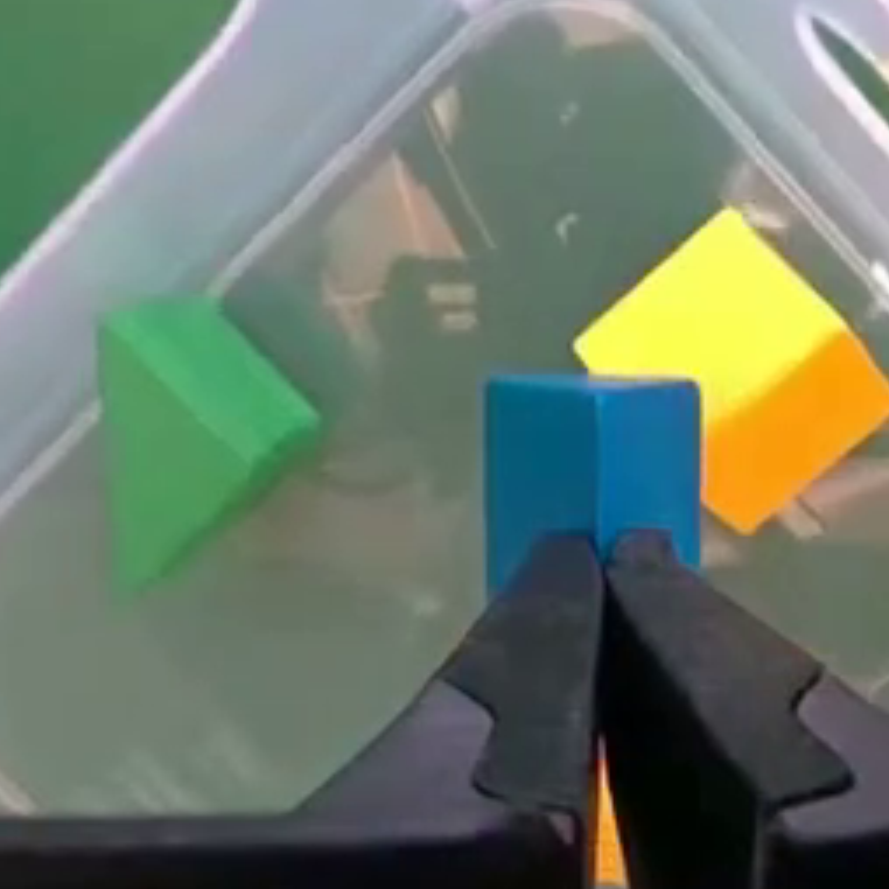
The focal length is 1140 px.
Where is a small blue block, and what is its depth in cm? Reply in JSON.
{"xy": [589, 453], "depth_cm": 10.6}
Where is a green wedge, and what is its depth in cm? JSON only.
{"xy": [197, 418], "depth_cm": 15.7}
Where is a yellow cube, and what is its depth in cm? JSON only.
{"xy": [736, 379], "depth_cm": 16.0}
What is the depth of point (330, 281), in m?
0.183
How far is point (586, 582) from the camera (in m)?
0.091
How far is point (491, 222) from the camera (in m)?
0.177
